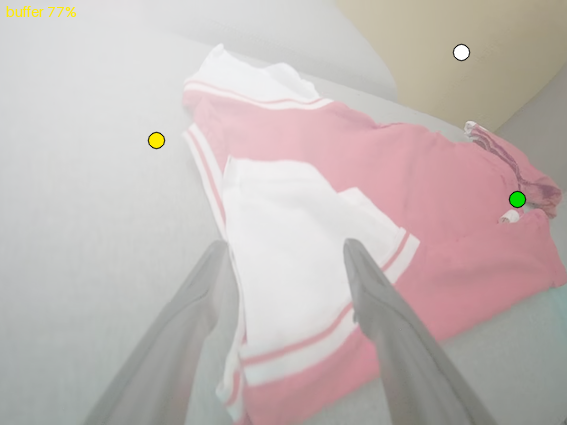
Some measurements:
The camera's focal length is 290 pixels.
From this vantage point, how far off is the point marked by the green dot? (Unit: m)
0.380m
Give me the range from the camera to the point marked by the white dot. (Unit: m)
0.661m
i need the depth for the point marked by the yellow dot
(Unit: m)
0.186m
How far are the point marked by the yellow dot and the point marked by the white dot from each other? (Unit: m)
0.754m
